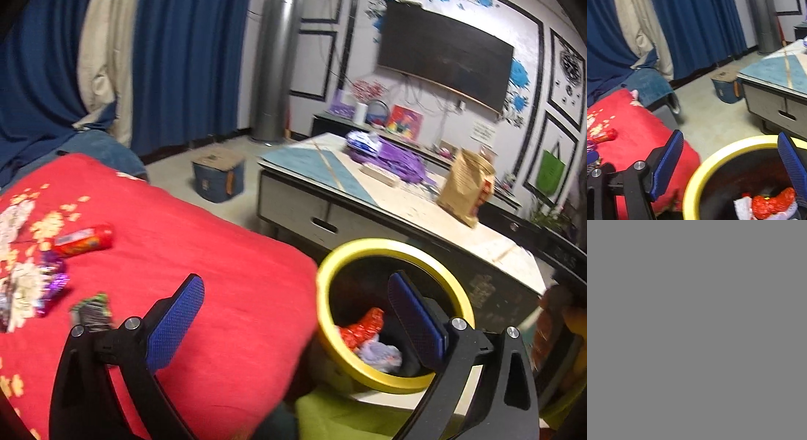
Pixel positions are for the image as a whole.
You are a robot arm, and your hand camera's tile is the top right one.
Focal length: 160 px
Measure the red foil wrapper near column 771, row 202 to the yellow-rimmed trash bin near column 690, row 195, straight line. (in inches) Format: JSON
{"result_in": 9.0}
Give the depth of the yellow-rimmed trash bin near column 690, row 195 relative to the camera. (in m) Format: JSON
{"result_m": 0.271}
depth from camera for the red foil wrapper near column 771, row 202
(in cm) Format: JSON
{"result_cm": 34.1}
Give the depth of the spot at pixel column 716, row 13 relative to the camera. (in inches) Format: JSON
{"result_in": 73.3}
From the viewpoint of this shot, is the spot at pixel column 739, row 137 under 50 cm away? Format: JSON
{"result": false}
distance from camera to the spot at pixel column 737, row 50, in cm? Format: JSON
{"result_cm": 213.0}
